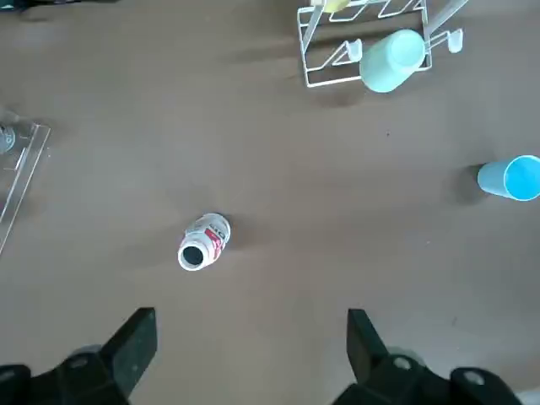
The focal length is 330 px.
How far does the TCP still need to travel forward to reach the level of the bottle at <202, 241> (metres)? Tell me briefly. -> 0.275 m ahead.
gripper to the bottle at <202, 241>: go left or go right? Tell me briefly. -> For the bottle at <202, 241>, it's left.
